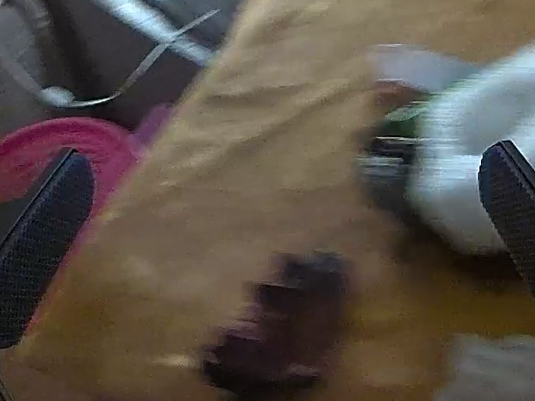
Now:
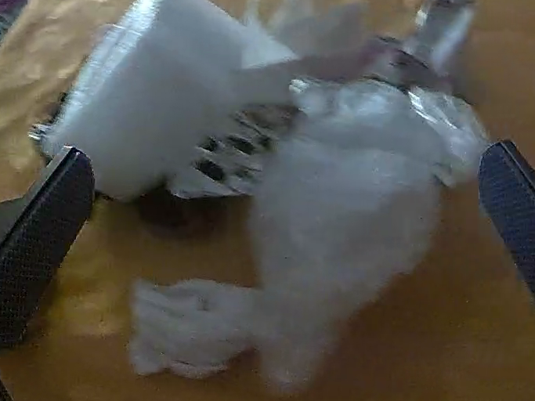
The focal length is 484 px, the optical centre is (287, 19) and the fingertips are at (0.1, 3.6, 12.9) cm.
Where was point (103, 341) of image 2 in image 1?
[402, 390]
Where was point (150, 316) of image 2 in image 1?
[481, 371]
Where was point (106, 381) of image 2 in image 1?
out of view
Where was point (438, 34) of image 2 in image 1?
out of view
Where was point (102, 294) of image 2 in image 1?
[402, 340]
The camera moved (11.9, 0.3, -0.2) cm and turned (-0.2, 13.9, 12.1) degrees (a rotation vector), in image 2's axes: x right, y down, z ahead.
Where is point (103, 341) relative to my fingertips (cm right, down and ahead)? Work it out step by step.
Match in image 1: (402, 390)
Lens distortion: too large to triangulate
Depth by eye ≈ 16.4 cm
Right of the camera ≈ -8.0 cm
Down from the camera ≈ 14.0 cm
Offset = (right, down, depth) - fingertips = (-8.0, 14.0, 16.4) - (0.1, 3.6, 12.9) = (-8.1, 10.4, 3.5) cm
Is that point where the fingertips would close? no
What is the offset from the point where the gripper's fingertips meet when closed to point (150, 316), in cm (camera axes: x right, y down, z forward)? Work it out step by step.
Match in image 1: (481, 371)
Lens distortion: too large to triangulate
Depth by eye ≈ 15.6 cm
Right of the camera ≈ -5.3 cm
Down from the camera ≈ 11.5 cm
Offset = (right, down, depth) - fingertips = (-5.3, 11.5, 15.6) - (0.1, 3.6, 12.9) = (-5.4, 7.9, 2.7) cm
Is that point where the fingertips would close? no
